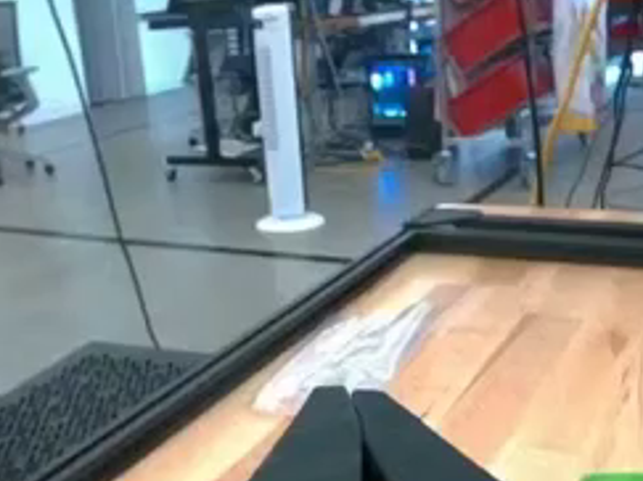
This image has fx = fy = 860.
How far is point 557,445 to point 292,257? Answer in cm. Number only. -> 297.8
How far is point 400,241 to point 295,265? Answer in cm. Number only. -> 251.8
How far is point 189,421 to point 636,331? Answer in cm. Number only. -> 31.6
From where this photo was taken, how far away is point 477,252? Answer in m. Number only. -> 0.802
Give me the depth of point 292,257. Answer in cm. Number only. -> 343.4
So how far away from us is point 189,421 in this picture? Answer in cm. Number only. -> 52.1
